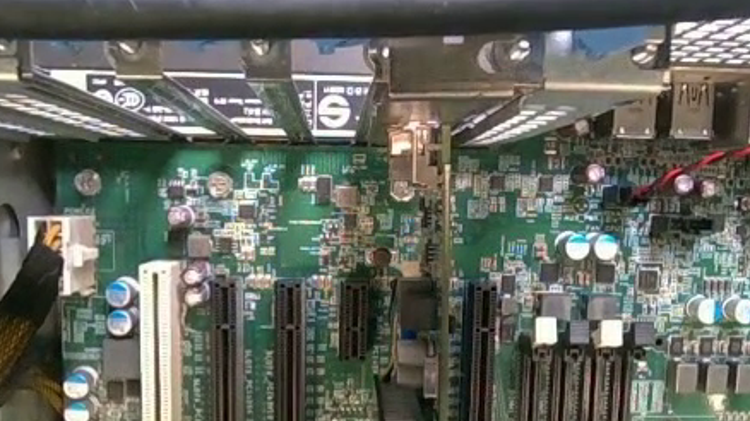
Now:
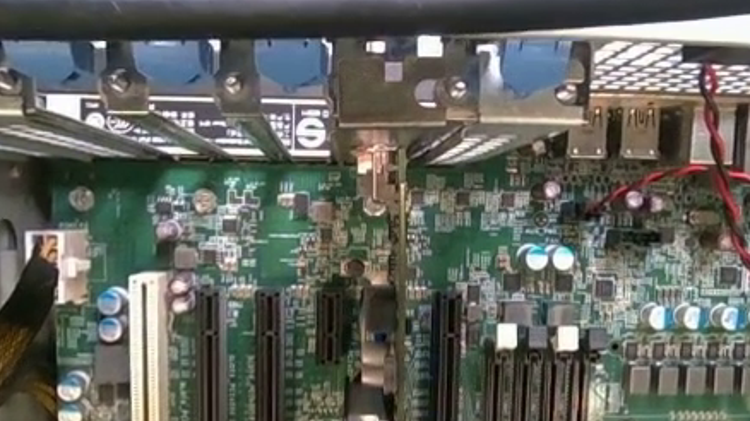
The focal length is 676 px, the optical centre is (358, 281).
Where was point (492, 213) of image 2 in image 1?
[529, 198]
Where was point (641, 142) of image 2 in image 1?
[693, 121]
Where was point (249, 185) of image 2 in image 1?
[267, 168]
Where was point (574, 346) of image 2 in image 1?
[618, 341]
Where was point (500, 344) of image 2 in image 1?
[538, 340]
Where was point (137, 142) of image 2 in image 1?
[148, 120]
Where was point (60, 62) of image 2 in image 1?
hidden
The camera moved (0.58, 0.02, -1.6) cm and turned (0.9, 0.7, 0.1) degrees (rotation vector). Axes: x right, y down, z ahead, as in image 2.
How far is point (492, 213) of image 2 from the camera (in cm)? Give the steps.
In image 1: (529, 198)
Lens distortion: small
With the camera's turn undone = (529, 198) rotated by (-0.9, -0.7, -0.1) degrees = (520, 209)
Shift in x = 520 − 492 = 28 px
Pixels from centre = 520 − 358 = 162 px
Depth = (focal length × move right − pixels from centre × move ahead) ÷ shift = (676 × 0.58 − 162 × (-1.6)) ÷ 28 = (392.08 − (-259.2)) ÷ 28 = 651.28 ÷ 28 = 23.3 cm
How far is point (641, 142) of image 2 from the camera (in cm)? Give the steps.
In image 1: (693, 121)
Lens distortion: small
With the camera's turn undone = (693, 121) rotated by (-0.9, -0.7, -0.1) degrees = (681, 133)
Shift in x = 681 − 641 = 40 px
Pixels from centre = 681 − 358 = 323 px
Depth = (focal length × move right − pixels from centre × move ahead) ÷ shift = (676 × 0.58 − 323 × (-1.6)) ÷ 40 = (392.08 − (-516.8)) ÷ 40 = 908.88 ÷ 40 = 22.7 cm
